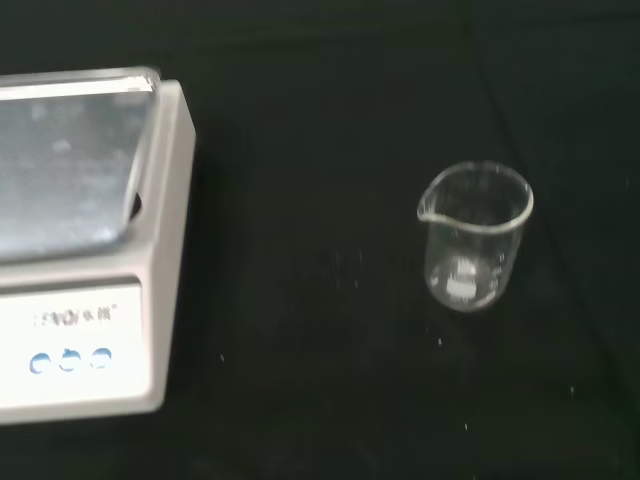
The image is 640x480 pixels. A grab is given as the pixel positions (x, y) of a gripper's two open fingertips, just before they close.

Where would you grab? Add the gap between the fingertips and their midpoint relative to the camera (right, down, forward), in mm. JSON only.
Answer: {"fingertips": [[400, 213], [542, 239]], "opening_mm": 80, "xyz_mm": [83, -8, 348]}

